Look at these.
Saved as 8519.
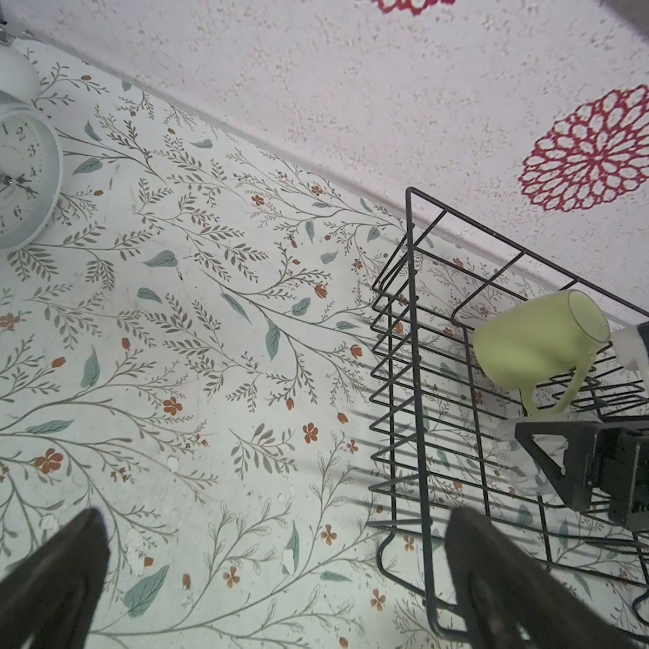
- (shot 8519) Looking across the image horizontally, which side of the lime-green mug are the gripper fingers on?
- left
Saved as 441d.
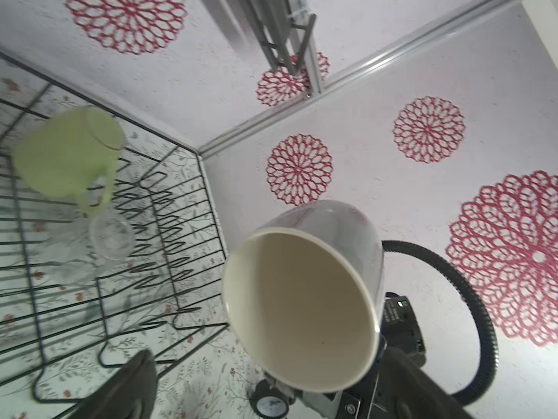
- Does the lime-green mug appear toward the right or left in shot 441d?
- left
